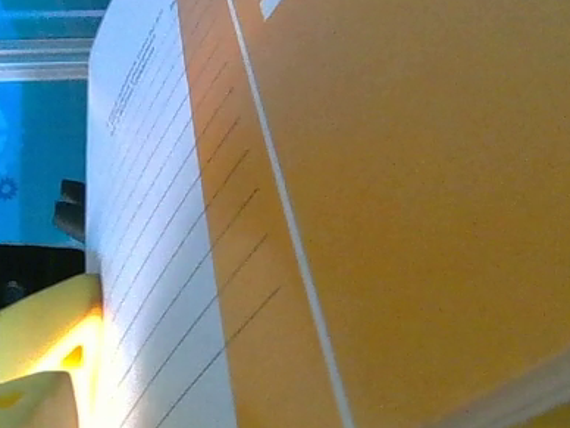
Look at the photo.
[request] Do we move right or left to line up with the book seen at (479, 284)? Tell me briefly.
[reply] It's right for the book seen at (479, 284).
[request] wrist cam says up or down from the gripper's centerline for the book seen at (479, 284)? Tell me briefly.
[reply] Direction: up.
